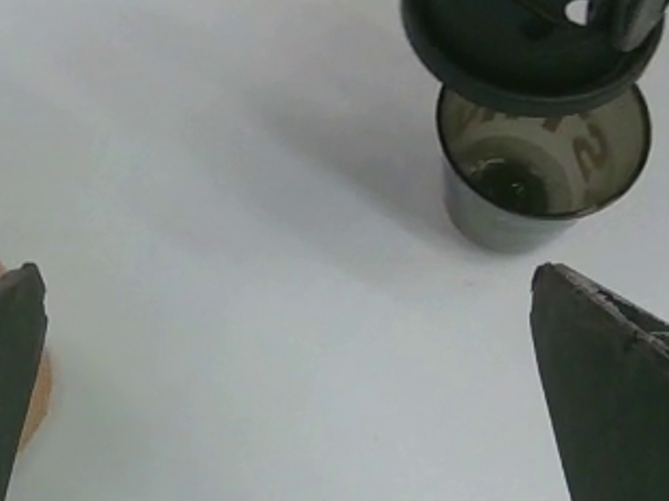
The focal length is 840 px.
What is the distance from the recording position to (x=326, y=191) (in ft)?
1.442

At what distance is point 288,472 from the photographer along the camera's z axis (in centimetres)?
39.6

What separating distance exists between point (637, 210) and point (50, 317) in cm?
30.4

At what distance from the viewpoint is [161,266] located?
16.82 inches

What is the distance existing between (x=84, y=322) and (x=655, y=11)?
0.298m

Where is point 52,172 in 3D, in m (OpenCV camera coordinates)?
(-0.153, -0.042, 0.444)

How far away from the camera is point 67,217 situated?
0.436m

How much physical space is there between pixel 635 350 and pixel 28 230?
0.382 metres

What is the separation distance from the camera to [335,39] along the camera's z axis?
18.44 inches

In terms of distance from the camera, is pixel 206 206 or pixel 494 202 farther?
pixel 206 206

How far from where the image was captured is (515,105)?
0.272 m

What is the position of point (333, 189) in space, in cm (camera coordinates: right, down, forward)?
(-0.1, -3.2, 44.0)

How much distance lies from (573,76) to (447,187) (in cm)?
13.9

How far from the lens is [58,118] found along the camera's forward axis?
0.454 m

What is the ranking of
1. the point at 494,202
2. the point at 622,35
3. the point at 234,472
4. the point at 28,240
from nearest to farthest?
1. the point at 622,35
2. the point at 494,202
3. the point at 234,472
4. the point at 28,240

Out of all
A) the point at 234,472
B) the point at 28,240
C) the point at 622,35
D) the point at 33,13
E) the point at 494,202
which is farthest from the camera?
the point at 33,13

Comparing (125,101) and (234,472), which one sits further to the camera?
(125,101)

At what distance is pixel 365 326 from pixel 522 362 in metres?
0.077

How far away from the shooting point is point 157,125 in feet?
1.485

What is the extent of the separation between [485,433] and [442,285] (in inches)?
2.88

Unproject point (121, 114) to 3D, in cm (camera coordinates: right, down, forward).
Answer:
(-11.8, -7.5, 45.5)

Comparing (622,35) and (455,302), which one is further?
(455,302)

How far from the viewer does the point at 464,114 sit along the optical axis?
383 millimetres
